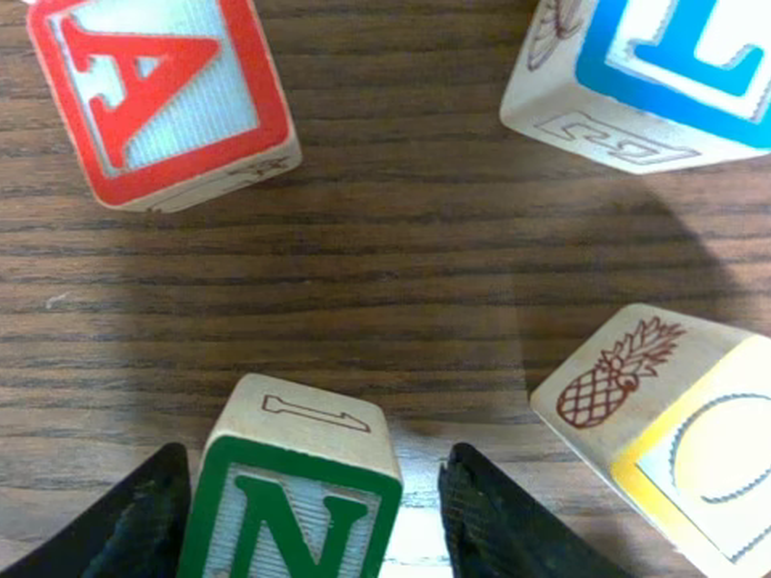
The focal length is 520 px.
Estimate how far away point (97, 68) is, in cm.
6.9
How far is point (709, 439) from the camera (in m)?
0.074
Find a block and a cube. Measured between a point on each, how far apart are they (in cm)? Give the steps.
Block: pixel (681, 402), depth ~ 7.4 cm
Cube: pixel (159, 71), depth ~ 6.9 cm
Difference across the image ~ 8.5 cm
Depth difference = 7.4 - 6.9 = 0.5 cm
Distance = sqrt(difference across the image**2 + depth difference**2) = sqrt(8.5**2 + 0.5**2) = 8.5 cm
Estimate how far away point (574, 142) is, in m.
0.092
